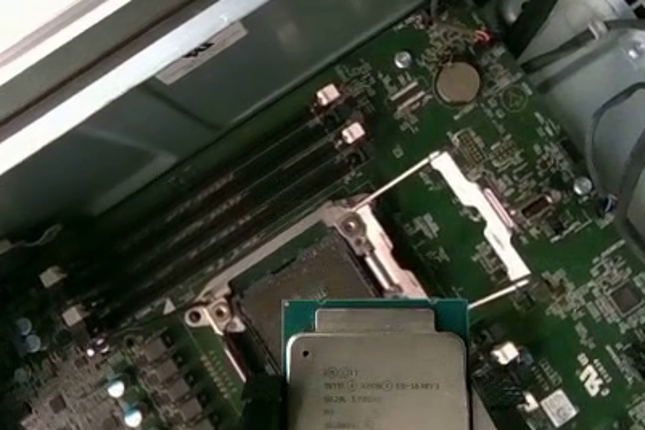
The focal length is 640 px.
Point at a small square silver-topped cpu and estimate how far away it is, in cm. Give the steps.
Pixel: (378, 392)
Edge pixels: (288, 405), (468, 405)
Size in pixels = 468 − 288 = 180 px
True size ≈ 4.0 cm
Depth = focal length × true size / size in pixels = 640 × 4.0 / 180 = 14.2 cm
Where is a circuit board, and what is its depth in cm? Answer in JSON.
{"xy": [578, 340], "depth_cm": 28.5}
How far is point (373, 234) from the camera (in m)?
0.286
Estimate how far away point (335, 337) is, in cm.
14.6
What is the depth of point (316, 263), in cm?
29.1
